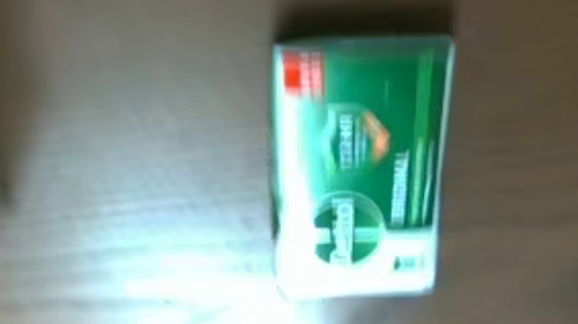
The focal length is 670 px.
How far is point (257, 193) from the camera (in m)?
0.25
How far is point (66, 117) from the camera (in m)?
0.24
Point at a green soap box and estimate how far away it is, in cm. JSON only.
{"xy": [363, 89], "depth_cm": 20.4}
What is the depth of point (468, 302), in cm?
26.4
